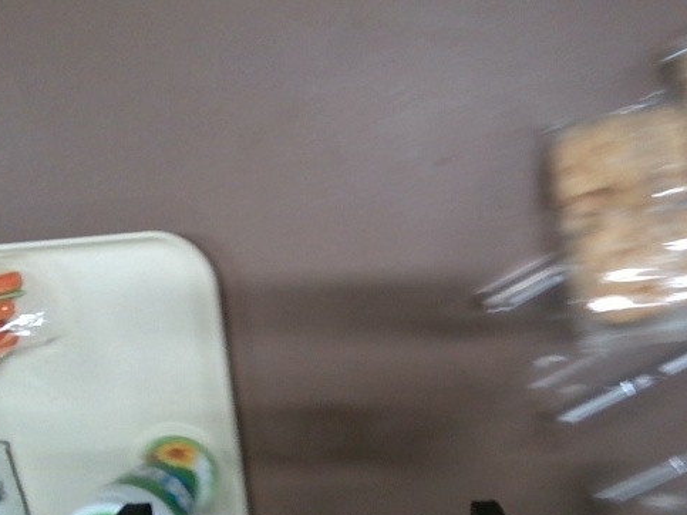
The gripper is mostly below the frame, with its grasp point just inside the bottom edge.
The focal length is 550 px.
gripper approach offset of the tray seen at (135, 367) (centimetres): 18
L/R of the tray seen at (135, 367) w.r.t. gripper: left
